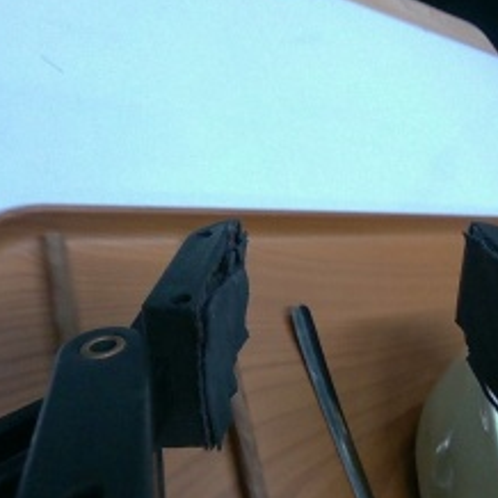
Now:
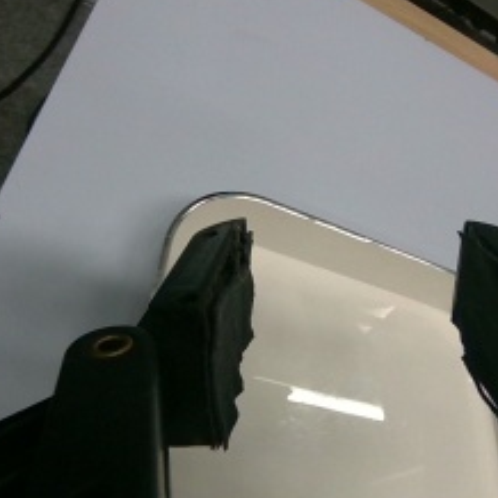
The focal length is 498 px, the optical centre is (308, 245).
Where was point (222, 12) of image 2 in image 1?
out of view
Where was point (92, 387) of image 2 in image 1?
on the gripper
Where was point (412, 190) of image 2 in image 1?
out of view
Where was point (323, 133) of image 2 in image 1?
out of view
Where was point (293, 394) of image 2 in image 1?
out of view
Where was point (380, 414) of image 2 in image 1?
out of view
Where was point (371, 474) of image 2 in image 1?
out of view
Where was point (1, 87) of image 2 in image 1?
out of view
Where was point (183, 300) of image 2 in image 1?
on the gripper
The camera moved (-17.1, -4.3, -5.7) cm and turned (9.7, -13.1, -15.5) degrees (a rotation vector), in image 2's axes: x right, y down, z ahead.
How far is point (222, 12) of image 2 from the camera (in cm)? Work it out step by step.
In image 1: out of view, so can't triangulate
Estimated depth ≈ 25.1 cm
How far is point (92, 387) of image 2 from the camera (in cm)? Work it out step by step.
In image 1: it moves with the camera, so can't triangulate
Estimated depth ≈ 6.1 cm
